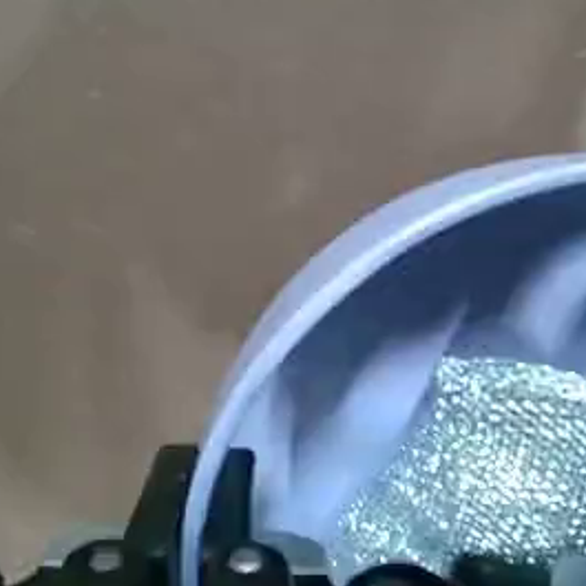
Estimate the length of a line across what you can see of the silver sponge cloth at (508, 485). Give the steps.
Actual span ≈ 4.2 cm
Endpoints: (507, 562), (511, 360)
Span in the image = √((511 - 507)² + (562 - 360)²) = 202 px
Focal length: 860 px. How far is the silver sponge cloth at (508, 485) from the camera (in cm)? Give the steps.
Depth = focal length × actual span / span in the image = 860 × 4.2 / 202 = 17.9 cm
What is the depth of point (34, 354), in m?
0.18
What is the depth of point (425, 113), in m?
0.18
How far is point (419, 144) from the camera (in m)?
0.18
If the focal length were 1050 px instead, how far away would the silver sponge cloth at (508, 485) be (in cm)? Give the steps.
Depth = focal length × actual span / span in the image = 1050 × 4.2 / 202 = 21.8 cm
